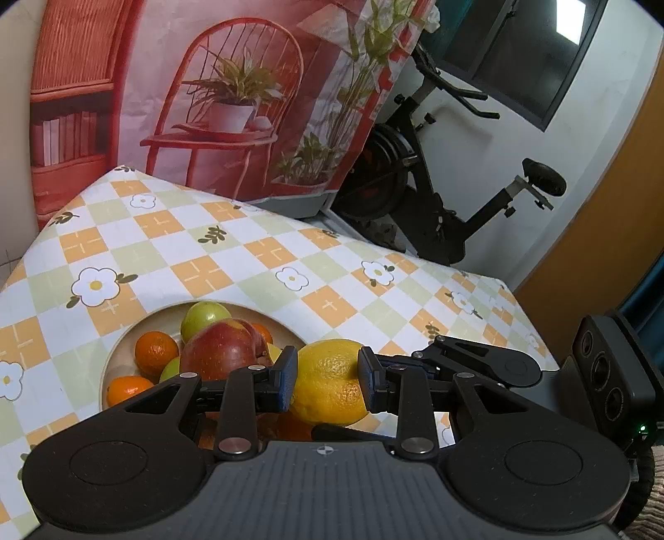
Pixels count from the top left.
Operator: From the camera, how far is the red apple at (220, 347)? Answer in a sentence.
Robot: From the lens, the red apple at (220, 347) is about 0.157 meters away.
Operator: what is the distance from camera to the point at (427, 204) minus the distance to the point at (174, 84)
Answer in a sentence.
Robot: The offset in depth of the point at (427, 204) relative to the point at (174, 84) is 0.737 meters.
Operator: camera to the point at (485, 92) distance pls
Answer in a sentence.
Robot: The camera sees the point at (485, 92) at a depth of 1.200 meters.
Operator: Give me the depth of the point at (404, 79). Answer in a sentence.
Robot: The distance between the camera and the point at (404, 79) comes out to 1.166 meters.
Operator: How far away does the point at (180, 321) sit from the point where this was shot? Answer in a sentence.
Robot: The depth of the point at (180, 321) is 0.252 meters.
Operator: Let me check the distance from the red apple at (220, 347) to the point at (174, 84). Answer in a sentence.
Robot: The distance of the red apple at (220, 347) from the point at (174, 84) is about 0.663 meters.
